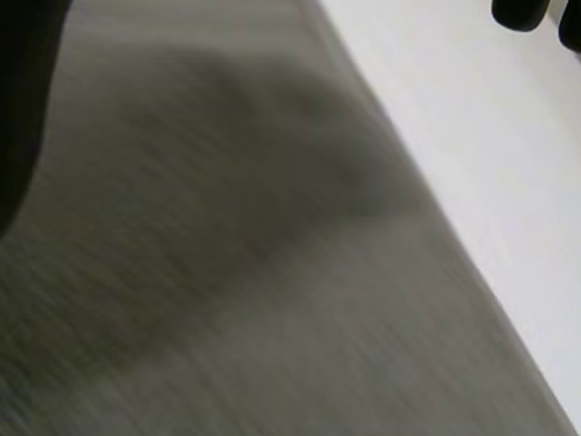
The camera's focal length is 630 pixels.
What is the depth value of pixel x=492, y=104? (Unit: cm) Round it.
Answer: 40 centimeters
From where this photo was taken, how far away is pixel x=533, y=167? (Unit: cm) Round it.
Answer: 40 centimeters
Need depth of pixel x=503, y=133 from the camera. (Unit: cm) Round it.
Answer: 39 centimeters
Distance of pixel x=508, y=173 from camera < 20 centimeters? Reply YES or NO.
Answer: NO
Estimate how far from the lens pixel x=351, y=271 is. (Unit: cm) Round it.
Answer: 25 centimeters
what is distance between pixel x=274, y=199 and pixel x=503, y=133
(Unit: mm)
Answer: 210 millimeters
